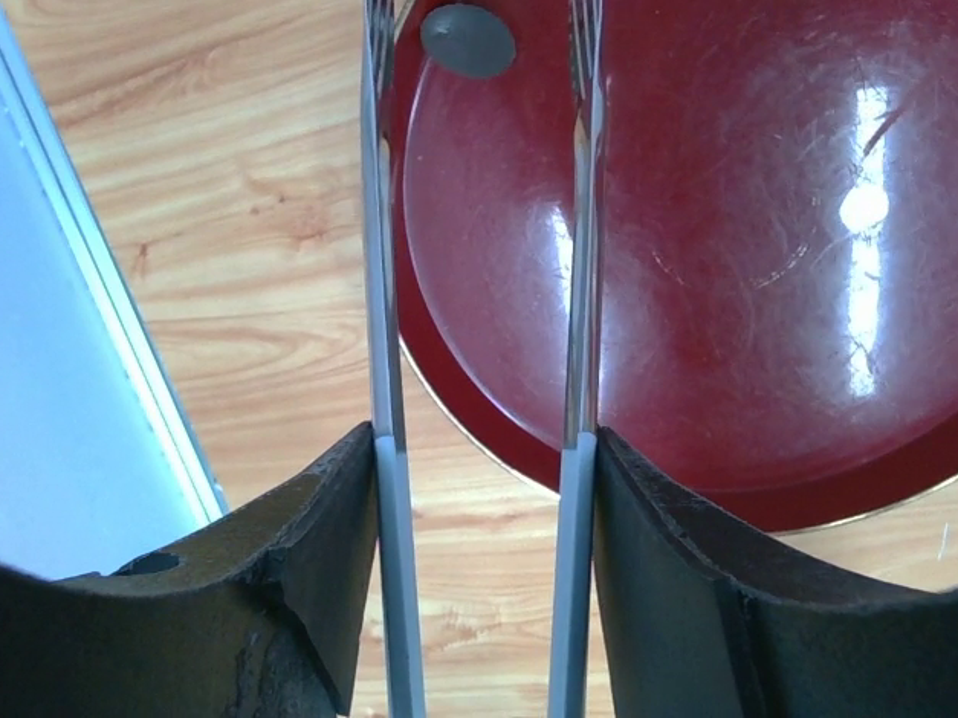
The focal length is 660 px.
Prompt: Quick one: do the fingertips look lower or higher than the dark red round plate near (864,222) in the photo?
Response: lower

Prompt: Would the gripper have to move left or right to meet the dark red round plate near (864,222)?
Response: right

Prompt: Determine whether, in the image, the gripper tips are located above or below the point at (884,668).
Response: above

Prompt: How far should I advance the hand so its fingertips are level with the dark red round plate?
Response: about 13.2 cm

